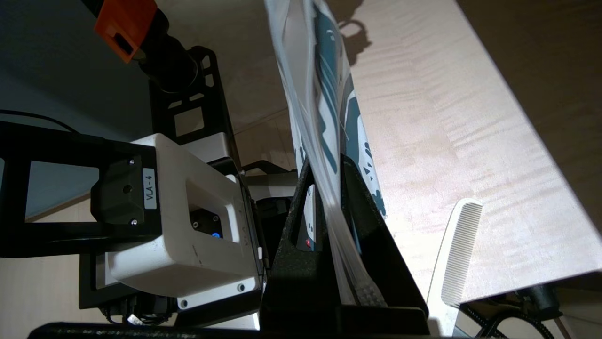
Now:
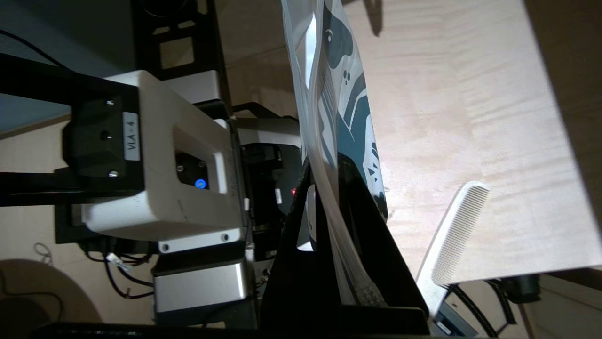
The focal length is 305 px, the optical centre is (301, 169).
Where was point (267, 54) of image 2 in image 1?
[273, 116]
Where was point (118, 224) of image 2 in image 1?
[138, 269]
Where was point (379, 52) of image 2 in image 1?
[362, 96]
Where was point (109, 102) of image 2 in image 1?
[131, 162]
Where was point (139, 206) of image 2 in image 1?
[157, 250]
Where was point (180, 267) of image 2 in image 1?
[199, 323]
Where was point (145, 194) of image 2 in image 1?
[162, 238]
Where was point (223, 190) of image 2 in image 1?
[236, 239]
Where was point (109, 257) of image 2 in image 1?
[129, 318]
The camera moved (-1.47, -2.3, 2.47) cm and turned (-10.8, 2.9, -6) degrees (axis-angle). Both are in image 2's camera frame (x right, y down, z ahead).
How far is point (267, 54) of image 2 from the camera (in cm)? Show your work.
Match in image 1: (273, 116)
Lens distortion: small
Without the rotation = (273, 116) rotated by (10.8, -2.9, 6) degrees = (265, 50)
Parallax in y = 50 - 54 = -4 px, too small to triangulate
Estimated depth ≈ 117.7 cm
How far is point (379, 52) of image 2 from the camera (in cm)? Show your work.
Match in image 1: (362, 96)
Lens distortion: small
Without the rotation = (362, 96) rotated by (10.8, -2.9, 6) degrees = (360, 39)
Parallax in x = 360 - 379 = -19 px
Pixels from centre = 360 - 301 = 59 px
Depth = (focal length · move right - pixels from centre · move ahead) / parallax = (305 · (-1.47) - 59 · 2.47) / (-19) = (-448.35 - 145.73) / (-19) = -594.08 / (-19) = 31.3 cm
